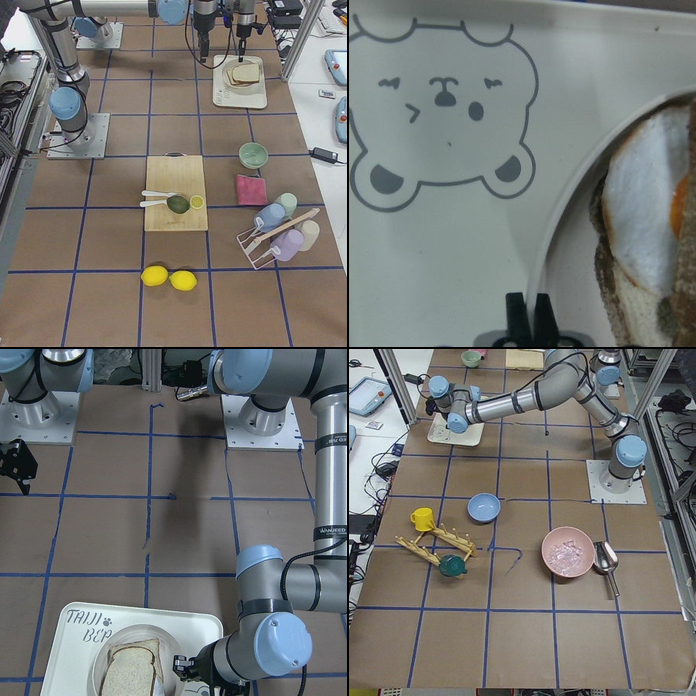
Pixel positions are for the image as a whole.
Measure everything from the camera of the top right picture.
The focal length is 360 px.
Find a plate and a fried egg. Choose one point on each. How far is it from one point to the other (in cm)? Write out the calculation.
Plate: pixel (570, 209), depth ≈ 18.4 cm
Fried egg: pixel (639, 209), depth ≈ 16.9 cm
Gap across the image ≈ 3.0 cm
Depth gap = 18.4 - 16.9 = 1.5 cm
Straight-line distance = sqrt(gap across the image^2 + depth gap^2) = sqrt(3.0^2 + 1.5^2) = 3.4 cm
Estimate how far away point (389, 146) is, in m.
0.18
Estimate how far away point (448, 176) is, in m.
0.19
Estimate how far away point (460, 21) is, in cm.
19.0
